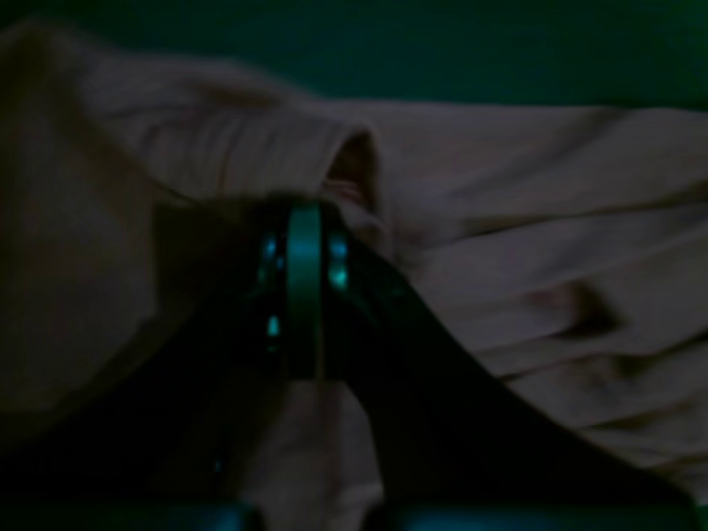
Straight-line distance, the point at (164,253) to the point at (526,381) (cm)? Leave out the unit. 13.6
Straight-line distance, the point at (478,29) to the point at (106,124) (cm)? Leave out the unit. 11.3
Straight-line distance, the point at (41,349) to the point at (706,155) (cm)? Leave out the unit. 23.2
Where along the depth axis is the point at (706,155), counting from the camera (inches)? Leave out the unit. 5.9
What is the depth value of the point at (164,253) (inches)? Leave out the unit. 4.8
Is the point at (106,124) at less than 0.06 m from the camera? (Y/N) N
